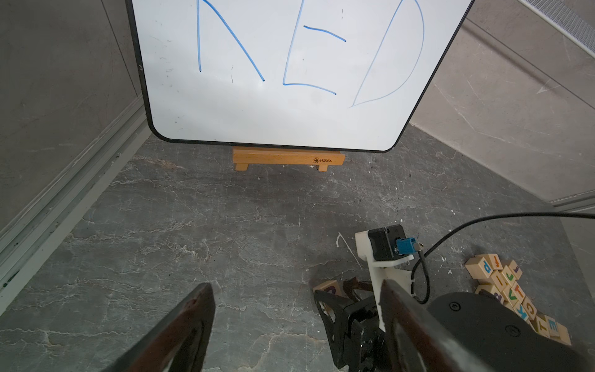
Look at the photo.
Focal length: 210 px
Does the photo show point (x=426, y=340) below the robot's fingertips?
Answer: yes
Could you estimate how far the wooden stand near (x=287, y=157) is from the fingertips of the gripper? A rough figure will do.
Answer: 25 centimetres
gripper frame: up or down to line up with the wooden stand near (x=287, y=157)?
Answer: down
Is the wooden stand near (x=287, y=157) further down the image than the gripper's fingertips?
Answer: no
